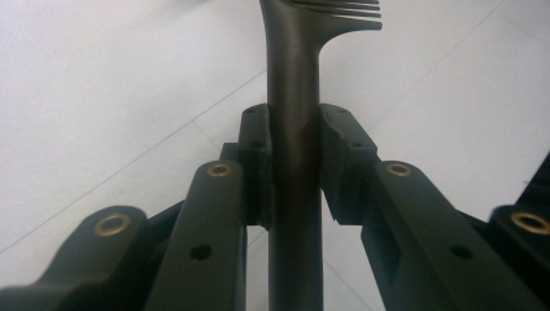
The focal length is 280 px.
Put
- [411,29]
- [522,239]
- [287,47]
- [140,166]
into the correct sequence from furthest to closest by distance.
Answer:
[411,29] > [140,166] > [287,47] > [522,239]

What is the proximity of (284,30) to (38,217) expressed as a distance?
0.603ft

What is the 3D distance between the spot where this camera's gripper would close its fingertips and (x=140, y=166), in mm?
125

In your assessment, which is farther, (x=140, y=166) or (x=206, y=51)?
(x=206, y=51)

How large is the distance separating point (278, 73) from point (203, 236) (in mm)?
59

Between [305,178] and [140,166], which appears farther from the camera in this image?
[140,166]

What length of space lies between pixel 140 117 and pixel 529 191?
28.8cm

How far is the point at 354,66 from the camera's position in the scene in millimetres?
237

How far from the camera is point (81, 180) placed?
18.1 cm

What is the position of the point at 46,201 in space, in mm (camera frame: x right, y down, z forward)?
(-143, 28, 174)

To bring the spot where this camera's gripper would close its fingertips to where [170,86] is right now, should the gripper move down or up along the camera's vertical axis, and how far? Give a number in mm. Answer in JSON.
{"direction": "up", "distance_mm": 49}

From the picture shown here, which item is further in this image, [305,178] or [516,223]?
[305,178]

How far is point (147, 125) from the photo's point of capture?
20.0 centimetres

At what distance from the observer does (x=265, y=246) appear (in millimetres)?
174

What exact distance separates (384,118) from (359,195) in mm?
151

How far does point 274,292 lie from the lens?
0.320 ft

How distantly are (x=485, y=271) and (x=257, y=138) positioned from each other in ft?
0.20

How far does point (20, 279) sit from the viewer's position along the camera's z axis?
0.16 m

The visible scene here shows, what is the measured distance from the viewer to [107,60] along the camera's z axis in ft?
0.72

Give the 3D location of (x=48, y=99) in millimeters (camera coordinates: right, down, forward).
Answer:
(-164, -41, 202)

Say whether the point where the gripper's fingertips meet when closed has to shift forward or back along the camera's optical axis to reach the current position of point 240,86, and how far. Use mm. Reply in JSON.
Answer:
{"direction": "forward", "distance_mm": 112}

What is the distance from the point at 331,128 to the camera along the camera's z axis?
91 mm

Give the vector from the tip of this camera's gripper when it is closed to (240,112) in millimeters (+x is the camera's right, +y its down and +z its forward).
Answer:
(-31, -28, 103)

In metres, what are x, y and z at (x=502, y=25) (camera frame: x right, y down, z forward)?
(0.223, -0.128, 0.274)

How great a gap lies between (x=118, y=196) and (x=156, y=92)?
81 millimetres

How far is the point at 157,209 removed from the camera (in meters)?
0.18

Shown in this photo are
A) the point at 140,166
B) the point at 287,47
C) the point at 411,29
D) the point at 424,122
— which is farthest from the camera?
the point at 411,29
